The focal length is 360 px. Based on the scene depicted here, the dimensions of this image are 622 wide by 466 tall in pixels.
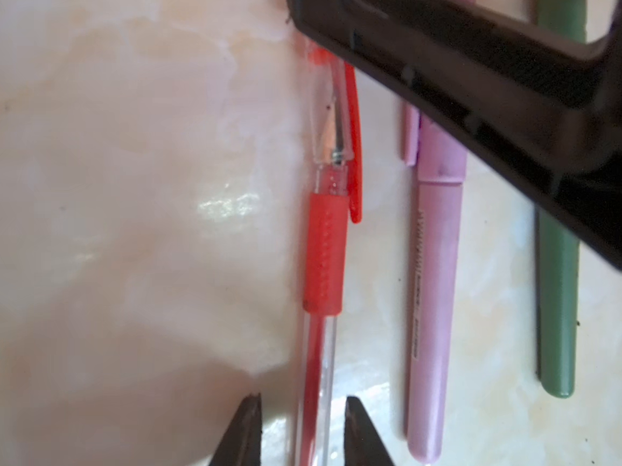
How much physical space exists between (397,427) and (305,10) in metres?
0.117

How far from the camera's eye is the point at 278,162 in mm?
94

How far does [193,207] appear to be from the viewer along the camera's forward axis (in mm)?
88

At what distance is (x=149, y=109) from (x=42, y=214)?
0.102ft

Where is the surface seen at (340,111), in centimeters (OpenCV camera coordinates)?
(0.7, -3.0, 9.2)

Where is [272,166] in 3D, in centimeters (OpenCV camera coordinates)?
(-1.0, -1.7, 9.4)

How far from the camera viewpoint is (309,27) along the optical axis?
81 mm

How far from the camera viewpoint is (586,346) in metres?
0.153

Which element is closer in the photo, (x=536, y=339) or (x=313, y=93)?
(x=313, y=93)

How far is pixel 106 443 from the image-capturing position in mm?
89

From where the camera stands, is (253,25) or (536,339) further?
(536,339)

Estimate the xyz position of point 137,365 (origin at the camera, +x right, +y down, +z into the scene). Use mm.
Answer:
(-42, 29, 89)

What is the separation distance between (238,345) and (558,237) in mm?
111

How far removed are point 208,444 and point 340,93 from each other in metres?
0.093

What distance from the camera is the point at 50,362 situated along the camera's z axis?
0.082 meters

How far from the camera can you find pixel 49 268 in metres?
0.078

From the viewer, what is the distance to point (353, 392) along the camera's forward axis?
0.113 meters

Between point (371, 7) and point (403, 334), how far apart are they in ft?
0.287

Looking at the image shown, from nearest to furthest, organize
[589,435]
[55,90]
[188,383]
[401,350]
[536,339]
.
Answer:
[55,90] < [188,383] < [401,350] < [536,339] < [589,435]

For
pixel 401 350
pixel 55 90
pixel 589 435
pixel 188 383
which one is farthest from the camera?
pixel 589 435

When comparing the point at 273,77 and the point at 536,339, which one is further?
the point at 536,339

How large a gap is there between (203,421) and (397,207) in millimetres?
77

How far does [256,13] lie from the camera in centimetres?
8.6
